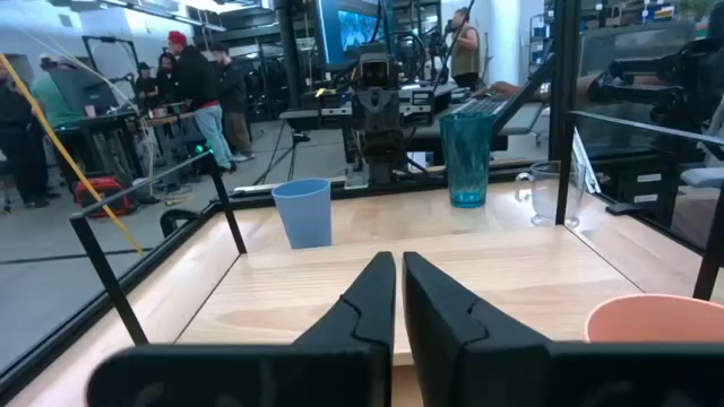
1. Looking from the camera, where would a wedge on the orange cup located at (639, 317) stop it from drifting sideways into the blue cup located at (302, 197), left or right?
left
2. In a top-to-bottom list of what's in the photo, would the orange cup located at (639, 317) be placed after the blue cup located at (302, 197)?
yes
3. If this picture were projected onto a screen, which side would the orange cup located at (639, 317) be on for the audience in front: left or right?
right
